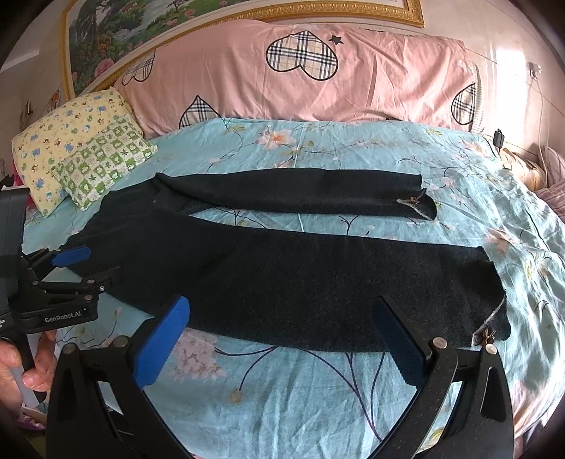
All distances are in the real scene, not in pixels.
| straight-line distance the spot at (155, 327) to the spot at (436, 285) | 0.199 m |
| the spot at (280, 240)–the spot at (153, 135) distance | 0.773 m |
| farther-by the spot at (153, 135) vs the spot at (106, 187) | 0.164 m |
